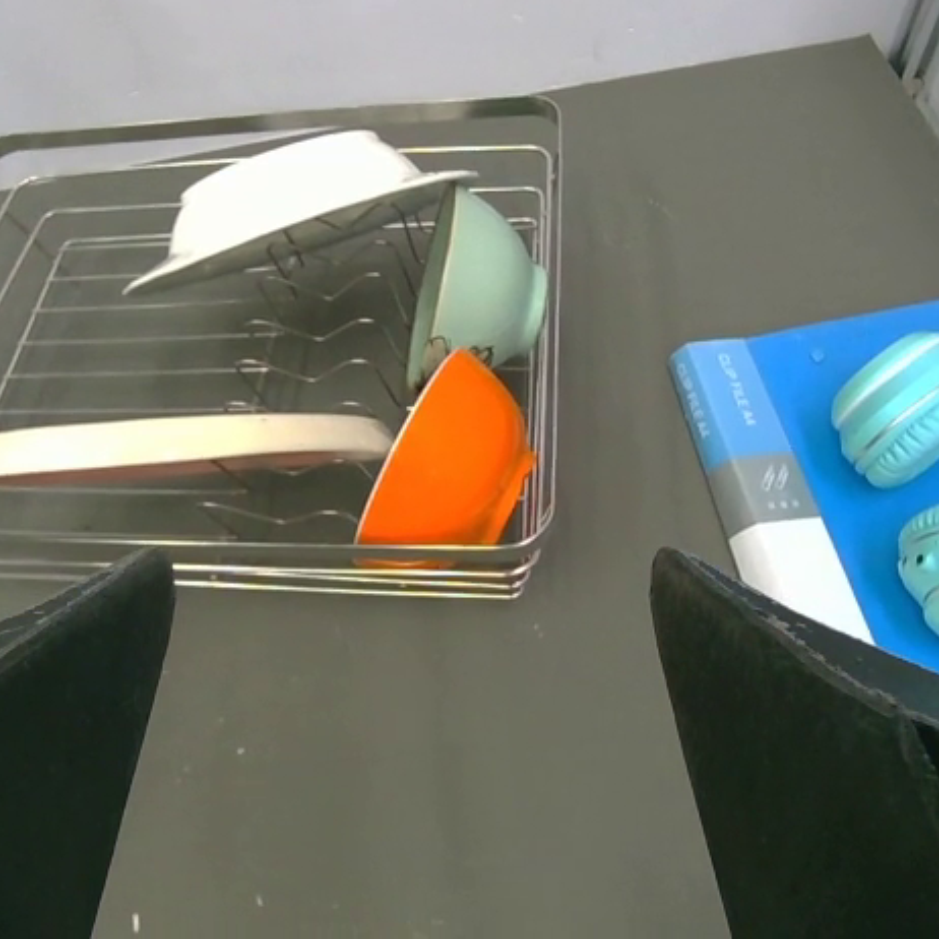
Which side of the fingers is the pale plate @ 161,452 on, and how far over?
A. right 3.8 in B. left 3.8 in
B
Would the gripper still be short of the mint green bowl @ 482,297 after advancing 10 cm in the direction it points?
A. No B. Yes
B
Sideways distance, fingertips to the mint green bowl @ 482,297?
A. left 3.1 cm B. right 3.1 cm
B
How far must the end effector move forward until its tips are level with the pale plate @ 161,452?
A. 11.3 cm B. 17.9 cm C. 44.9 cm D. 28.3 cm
A
